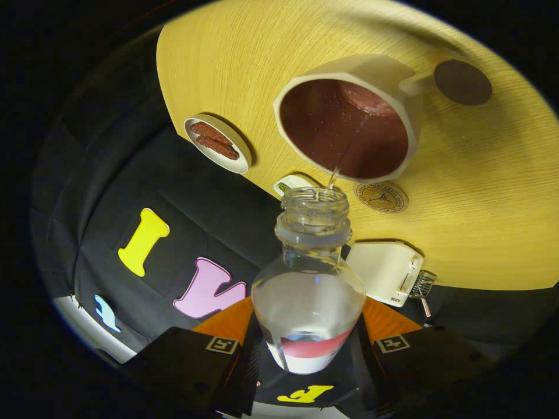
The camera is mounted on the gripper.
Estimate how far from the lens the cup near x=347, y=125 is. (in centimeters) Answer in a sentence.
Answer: From the lens, the cup near x=347, y=125 is about 14.2 centimeters away.
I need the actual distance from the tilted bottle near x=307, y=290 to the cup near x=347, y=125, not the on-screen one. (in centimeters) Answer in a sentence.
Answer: The distance separating the tilted bottle near x=307, y=290 and the cup near x=347, y=125 is roughly 14.8 centimeters.
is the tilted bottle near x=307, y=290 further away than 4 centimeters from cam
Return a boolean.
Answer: True
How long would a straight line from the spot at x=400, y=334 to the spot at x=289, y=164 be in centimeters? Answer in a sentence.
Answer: The estimated distance from the spot at x=289, y=164 to the spot at x=400, y=334 is 36.2 centimeters.
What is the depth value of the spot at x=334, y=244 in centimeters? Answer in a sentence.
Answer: The distance between the lens and the spot at x=334, y=244 is 7.6 centimeters.
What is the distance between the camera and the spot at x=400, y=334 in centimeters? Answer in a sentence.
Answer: The spot at x=400, y=334 lies at roughly 5.5 centimeters from the camera.
